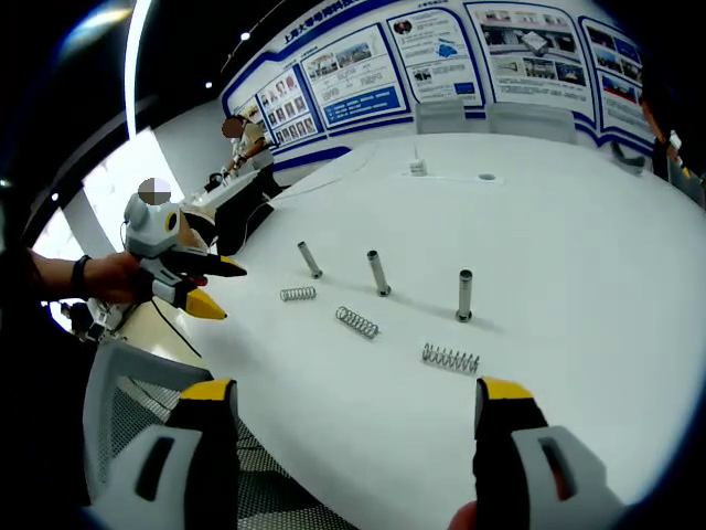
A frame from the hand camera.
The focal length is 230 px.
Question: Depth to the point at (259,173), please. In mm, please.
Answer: 2148

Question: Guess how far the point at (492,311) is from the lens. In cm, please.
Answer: 20.7

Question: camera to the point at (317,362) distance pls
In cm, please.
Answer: 22.8

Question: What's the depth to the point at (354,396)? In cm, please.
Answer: 18.9

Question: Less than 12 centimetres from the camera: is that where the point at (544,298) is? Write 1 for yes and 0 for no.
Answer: 0

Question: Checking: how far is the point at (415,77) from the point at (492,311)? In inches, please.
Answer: 90.9

